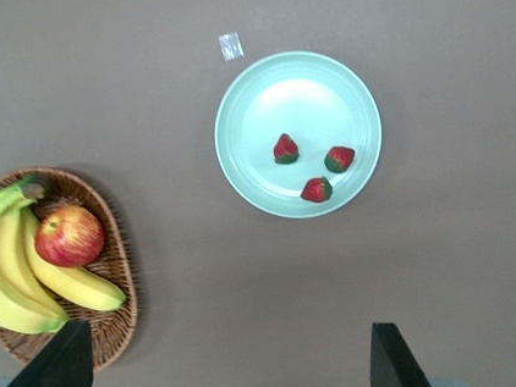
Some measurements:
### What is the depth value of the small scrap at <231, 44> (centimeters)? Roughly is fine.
about 58 centimeters

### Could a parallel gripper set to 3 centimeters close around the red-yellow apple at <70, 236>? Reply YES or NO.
NO

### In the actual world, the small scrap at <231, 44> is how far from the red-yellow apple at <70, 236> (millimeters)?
about 299 millimeters

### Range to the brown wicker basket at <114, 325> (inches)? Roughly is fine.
about 24 inches

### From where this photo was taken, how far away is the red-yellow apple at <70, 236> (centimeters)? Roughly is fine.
about 55 centimeters

